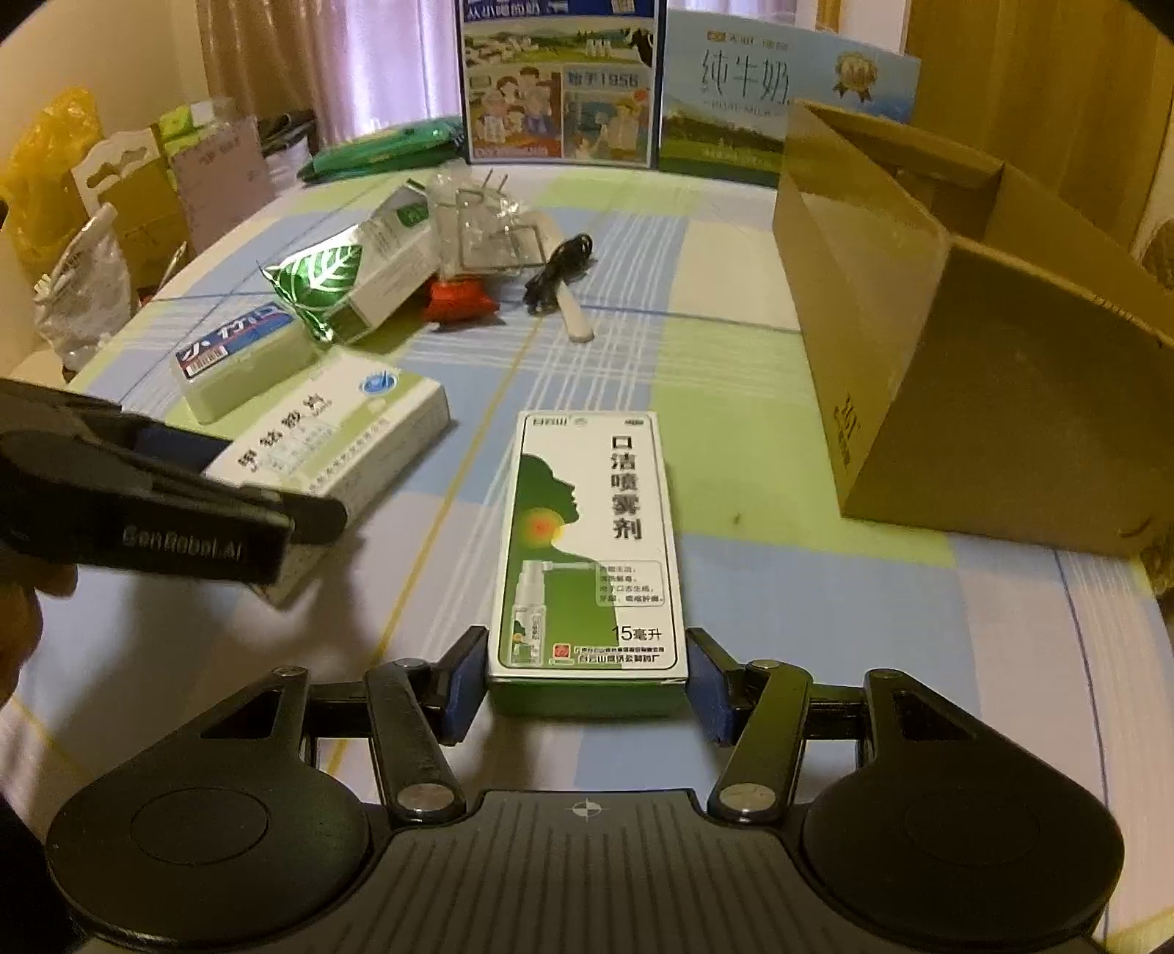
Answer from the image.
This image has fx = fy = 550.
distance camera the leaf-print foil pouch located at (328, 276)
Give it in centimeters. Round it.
Its depth is about 31 centimeters.

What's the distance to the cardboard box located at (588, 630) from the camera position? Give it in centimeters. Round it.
Roughly 13 centimeters.

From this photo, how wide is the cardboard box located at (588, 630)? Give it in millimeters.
48 millimeters wide.

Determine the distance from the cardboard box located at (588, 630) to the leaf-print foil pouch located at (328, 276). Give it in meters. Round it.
Best guess: 0.31 meters.

